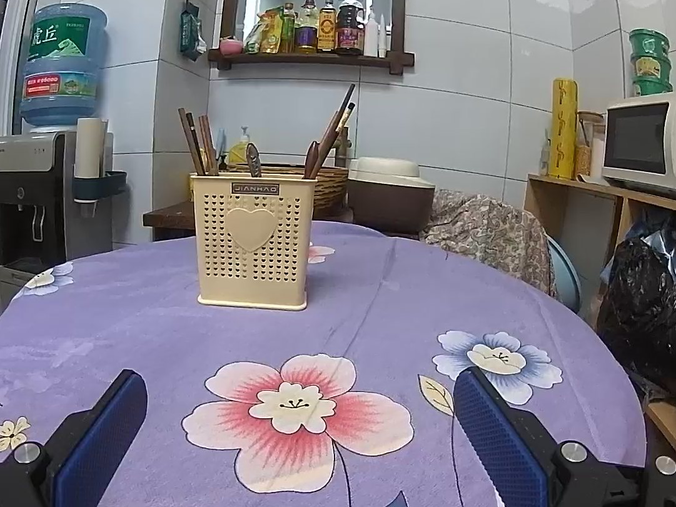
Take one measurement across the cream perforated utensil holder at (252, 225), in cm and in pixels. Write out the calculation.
Physical size ~ 12.9 cm
Edges: (196, 237), (308, 244)
Apparent size = sqrt((308 - 196)**2 + (244 - 237)**2) = 112 px
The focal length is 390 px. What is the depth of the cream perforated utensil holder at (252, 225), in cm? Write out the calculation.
Distance from the camera = focal length * physical size / apparent size = 390 * 12.9 / 112 = 44.9 cm
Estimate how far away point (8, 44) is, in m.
0.865
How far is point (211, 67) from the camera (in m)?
1.376
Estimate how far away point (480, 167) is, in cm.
131.4
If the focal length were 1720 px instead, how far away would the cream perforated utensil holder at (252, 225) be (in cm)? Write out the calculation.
Distance from the camera = focal length * physical size / apparent size = 1720 * 12.9 / 112 = 198.1 cm
